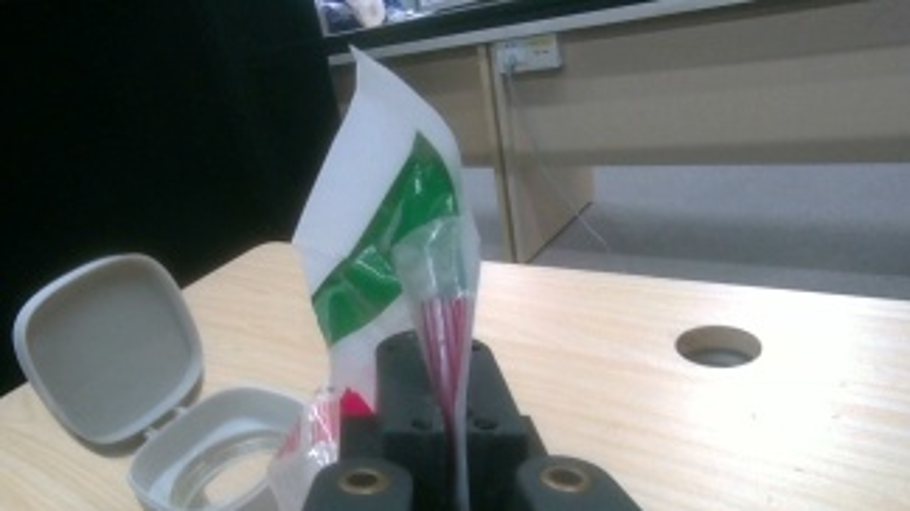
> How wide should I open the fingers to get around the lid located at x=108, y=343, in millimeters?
73 millimeters
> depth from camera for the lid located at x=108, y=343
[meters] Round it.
It's about 0.26 meters away.
